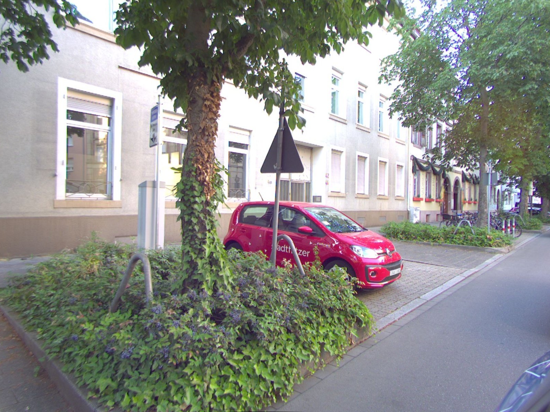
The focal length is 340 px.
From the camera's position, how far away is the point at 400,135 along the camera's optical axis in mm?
22357

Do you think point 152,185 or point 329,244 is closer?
point 329,244

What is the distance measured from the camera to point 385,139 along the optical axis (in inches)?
780

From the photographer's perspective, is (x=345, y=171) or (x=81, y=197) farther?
(x=345, y=171)

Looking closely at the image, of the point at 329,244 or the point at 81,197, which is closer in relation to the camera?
the point at 329,244

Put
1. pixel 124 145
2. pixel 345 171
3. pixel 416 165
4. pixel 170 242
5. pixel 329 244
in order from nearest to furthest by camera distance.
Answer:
pixel 329 244 → pixel 124 145 → pixel 170 242 → pixel 345 171 → pixel 416 165

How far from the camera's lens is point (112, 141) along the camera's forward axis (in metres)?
8.41

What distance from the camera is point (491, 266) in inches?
344

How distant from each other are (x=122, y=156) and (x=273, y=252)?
189 inches

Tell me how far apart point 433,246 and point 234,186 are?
7608 mm

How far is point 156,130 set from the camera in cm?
1282

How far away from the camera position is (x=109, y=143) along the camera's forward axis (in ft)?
27.6

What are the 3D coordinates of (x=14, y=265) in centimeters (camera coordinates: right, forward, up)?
(-485, 617, -106)

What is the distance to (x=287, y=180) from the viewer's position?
47.1 feet

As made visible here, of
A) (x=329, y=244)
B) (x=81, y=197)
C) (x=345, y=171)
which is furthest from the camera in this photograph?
(x=345, y=171)

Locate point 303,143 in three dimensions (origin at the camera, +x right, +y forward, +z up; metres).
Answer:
(1.23, 14.95, 2.64)

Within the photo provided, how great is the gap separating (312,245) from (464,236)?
8543 millimetres

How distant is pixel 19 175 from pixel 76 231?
5.27 feet

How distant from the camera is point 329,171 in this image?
51.0 feet

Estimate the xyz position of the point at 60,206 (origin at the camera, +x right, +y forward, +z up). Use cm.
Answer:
(-481, 747, -2)

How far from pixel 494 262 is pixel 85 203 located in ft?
34.2

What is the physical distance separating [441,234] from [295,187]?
21.7 ft

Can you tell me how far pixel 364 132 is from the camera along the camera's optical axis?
58.8 feet
